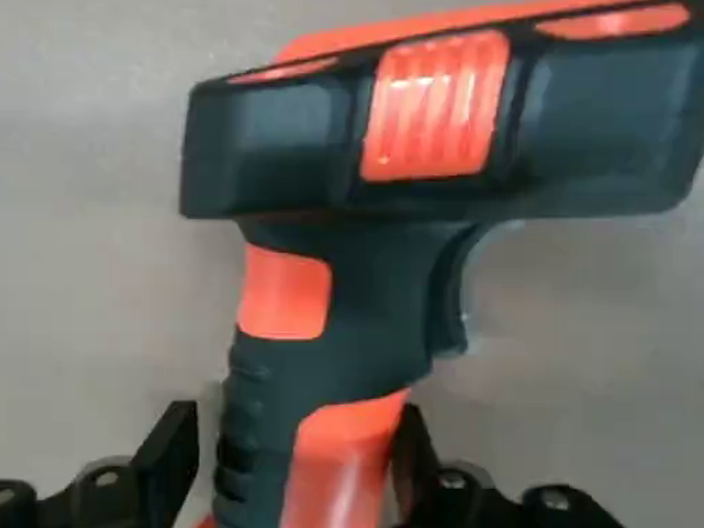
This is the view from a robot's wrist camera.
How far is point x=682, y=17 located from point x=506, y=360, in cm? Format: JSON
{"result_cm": 10.2}

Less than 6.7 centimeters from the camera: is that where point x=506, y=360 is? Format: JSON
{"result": false}

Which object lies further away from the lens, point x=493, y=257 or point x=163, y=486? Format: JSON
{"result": "point x=493, y=257"}

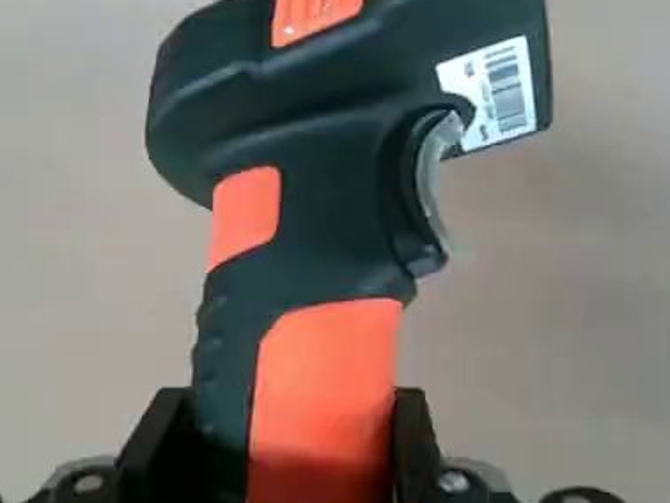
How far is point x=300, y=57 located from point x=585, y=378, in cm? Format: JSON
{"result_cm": 40.4}

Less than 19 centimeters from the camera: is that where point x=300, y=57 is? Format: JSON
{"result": true}

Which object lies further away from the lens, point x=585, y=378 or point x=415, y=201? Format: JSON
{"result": "point x=585, y=378"}

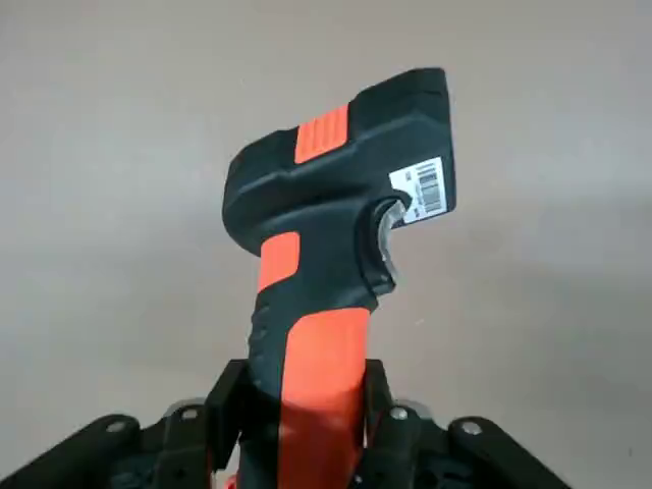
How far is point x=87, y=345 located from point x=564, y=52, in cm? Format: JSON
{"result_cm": 64.4}

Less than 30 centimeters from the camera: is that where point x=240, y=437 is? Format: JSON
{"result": true}

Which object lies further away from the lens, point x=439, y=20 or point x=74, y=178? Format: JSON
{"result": "point x=74, y=178"}

